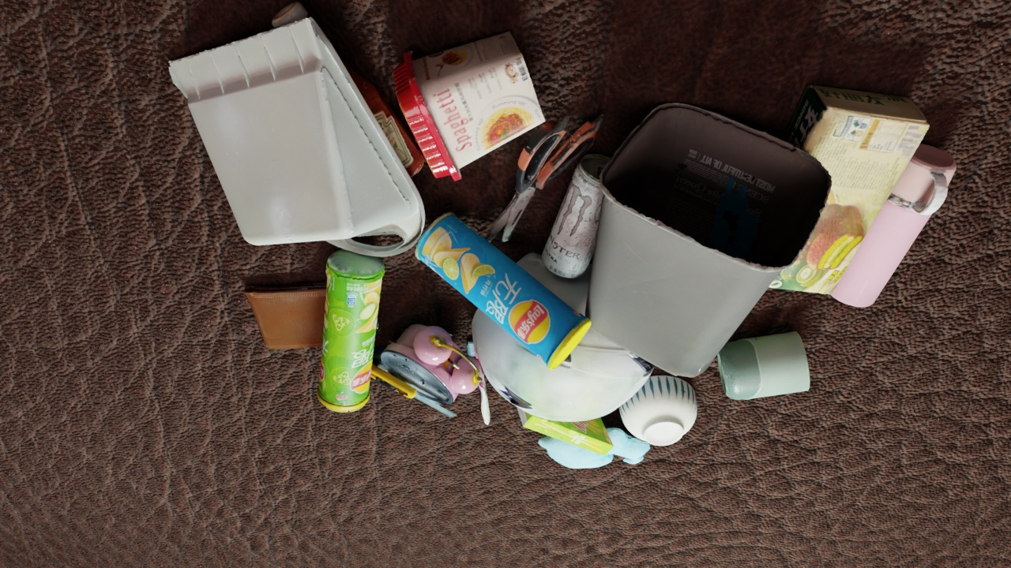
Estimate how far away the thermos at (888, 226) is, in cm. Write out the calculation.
Edge pixels: (944, 151), (852, 306)
Physical size across the view: about 20.7 cm
Size in pixels = sqrt((944 - 852)^2 + (306 - 151)^2) = 180 px
Focal length: about 720 px
Depth = focal length * physical size / size in pixels = 720 * 20.7 / 180 = 82.8 cm
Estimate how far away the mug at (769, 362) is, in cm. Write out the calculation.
Edge pixels: (719, 373), (807, 360)
Physical size across the view: about 12.3 cm
Size in pixels = sqrt((807 - 719)^2 + (373 - 360)^2) = 89 px
Depth = focal length * physical size / size in pixels = 720 * 12.3 / 89 = 99.5 cm
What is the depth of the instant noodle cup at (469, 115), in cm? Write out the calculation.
Edge pixels: (407, 52), (458, 179)
Physical size across the view: about 13.7 cm
Size in pixels = sqrt((458 - 407)^2 + (179 - 52)^2) = 137 px
Depth = focal length * physical size / size in pixels = 720 * 13.7 / 137 = 72.0 cm
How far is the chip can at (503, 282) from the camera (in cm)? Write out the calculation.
Edge pixels: (428, 227), (575, 348)
Physical size across the view: about 21.8 cm
Size in pixels = sqrt((575 - 428)^2 + (348 - 227)^2) = 190 px
Depth = focal length * physical size / size in pixels = 720 * 21.8 / 190 = 82.6 cm
